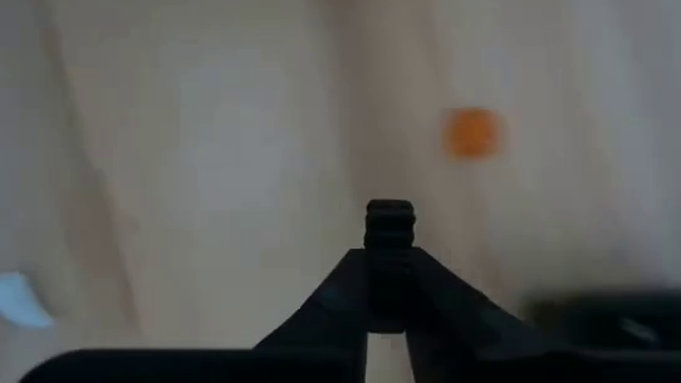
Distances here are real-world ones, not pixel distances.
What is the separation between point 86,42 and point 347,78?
11.7cm

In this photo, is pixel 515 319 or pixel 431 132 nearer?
pixel 515 319

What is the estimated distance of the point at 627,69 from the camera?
7.41 inches

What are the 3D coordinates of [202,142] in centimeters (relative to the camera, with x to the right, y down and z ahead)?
(-6.1, -2.2, 18.2)

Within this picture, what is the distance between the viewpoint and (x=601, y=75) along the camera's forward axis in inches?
7.39

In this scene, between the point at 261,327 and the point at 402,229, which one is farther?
the point at 261,327

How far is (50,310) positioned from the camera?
0.591ft

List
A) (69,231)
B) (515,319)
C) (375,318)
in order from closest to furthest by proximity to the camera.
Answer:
(515,319) < (375,318) < (69,231)

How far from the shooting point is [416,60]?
0.185 metres

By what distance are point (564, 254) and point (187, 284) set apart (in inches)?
6.77

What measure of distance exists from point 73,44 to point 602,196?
24.9cm

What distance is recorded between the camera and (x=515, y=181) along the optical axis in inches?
7.34

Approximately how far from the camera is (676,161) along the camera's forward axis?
0.619ft

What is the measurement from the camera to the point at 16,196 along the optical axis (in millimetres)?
180

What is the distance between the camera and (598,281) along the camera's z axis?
187mm

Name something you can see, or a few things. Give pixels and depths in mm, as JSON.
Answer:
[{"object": "small black trinket", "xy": [674, 323], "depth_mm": 187}]

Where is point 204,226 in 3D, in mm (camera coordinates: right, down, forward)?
(-60, 16, 182)

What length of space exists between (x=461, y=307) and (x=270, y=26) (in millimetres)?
155
